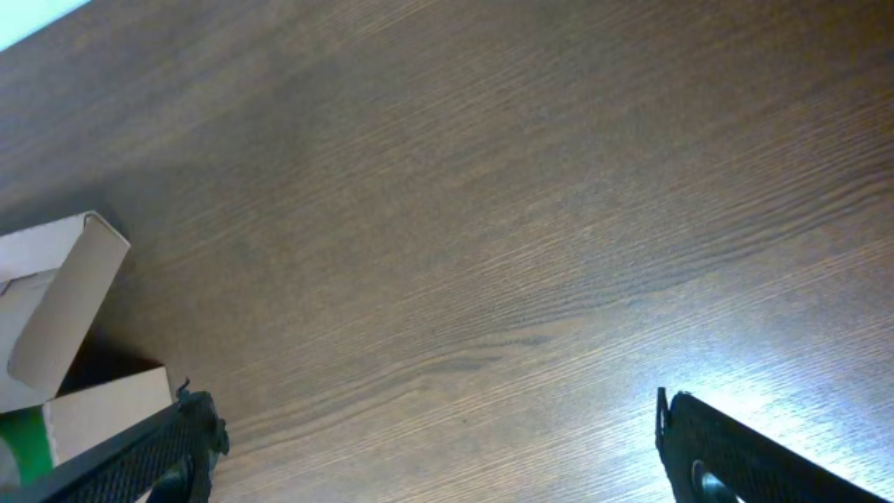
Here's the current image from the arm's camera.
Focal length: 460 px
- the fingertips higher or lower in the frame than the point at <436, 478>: Higher.
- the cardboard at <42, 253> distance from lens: 38.2 cm.
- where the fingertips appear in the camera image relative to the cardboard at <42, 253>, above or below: Below.
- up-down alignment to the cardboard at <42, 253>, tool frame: 9.0 cm down.
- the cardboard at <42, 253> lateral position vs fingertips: 34.3 cm left.
